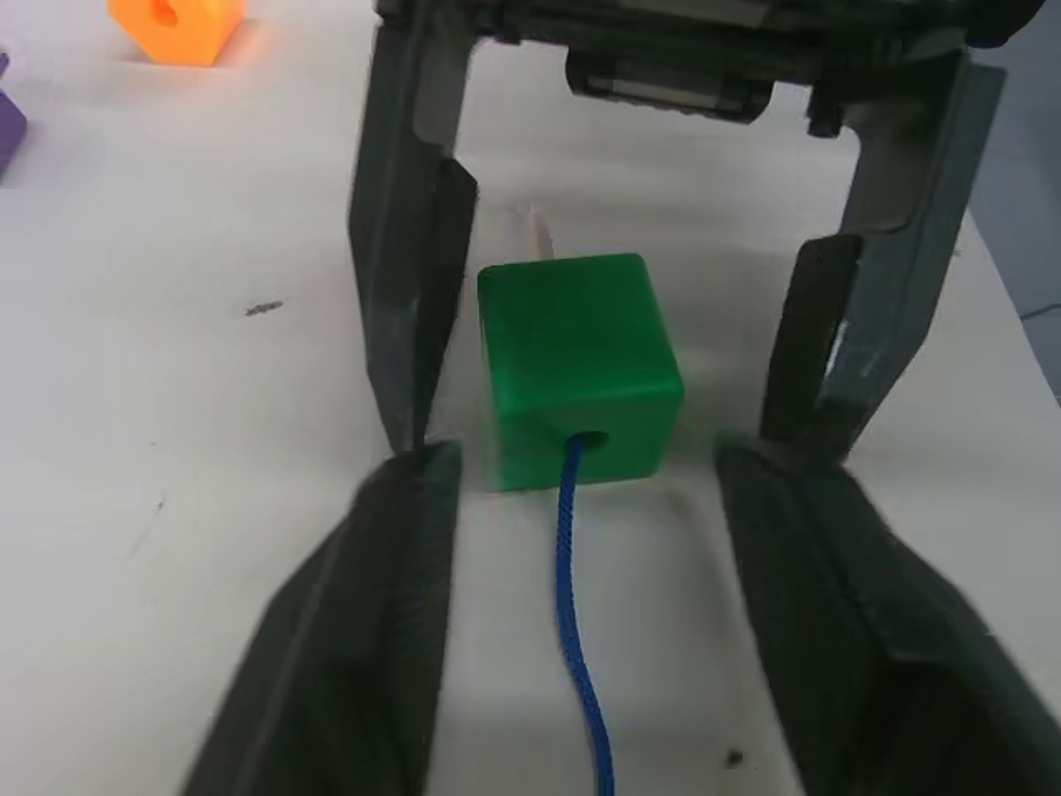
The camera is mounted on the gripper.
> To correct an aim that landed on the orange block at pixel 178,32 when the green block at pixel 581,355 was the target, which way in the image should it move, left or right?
Right.
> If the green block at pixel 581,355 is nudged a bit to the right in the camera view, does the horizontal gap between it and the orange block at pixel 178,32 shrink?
No.
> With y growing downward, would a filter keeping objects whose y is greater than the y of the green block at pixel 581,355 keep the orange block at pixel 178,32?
No.
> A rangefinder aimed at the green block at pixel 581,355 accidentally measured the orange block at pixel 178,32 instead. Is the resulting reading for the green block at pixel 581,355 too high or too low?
Too high.
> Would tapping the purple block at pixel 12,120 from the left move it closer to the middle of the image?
Yes.
